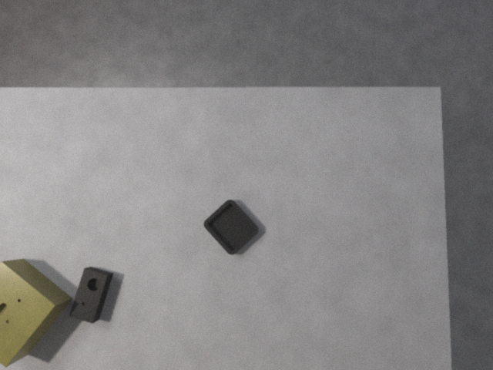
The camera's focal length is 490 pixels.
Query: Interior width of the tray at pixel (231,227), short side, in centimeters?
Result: 5.4
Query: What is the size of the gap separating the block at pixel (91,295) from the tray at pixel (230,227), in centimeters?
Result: 17.4
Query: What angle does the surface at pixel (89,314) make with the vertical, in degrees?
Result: 90
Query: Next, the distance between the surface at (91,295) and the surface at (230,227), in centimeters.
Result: 25.3
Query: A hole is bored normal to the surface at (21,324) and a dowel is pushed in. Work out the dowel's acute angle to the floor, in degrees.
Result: 90
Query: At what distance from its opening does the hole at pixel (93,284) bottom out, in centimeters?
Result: 1.6
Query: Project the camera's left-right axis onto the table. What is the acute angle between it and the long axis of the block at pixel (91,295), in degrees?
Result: 74
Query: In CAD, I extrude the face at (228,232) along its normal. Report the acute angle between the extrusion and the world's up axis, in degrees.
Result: 0
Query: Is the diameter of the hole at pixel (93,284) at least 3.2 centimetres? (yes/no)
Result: No
